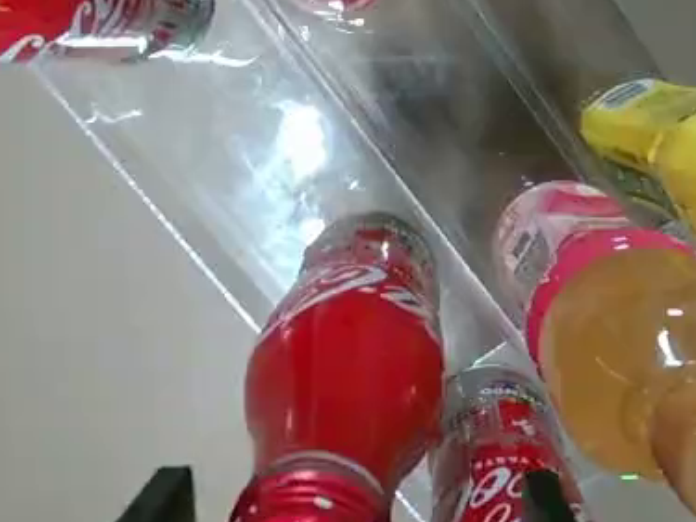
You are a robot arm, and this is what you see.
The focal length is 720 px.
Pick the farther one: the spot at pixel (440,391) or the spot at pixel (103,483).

Depth comparison of the spot at pixel (440,391) and the spot at pixel (103,483): the farther is the spot at pixel (103,483).

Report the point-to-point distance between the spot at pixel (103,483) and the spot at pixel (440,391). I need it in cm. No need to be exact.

As the crow flies, the spot at pixel (103,483) to the spot at pixel (440,391) is 39 cm.

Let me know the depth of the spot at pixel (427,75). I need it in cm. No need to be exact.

Relative to the camera, the spot at pixel (427,75) sits at a depth of 41 cm.

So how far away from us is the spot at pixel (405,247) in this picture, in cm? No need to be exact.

The spot at pixel (405,247) sits 25 cm from the camera.

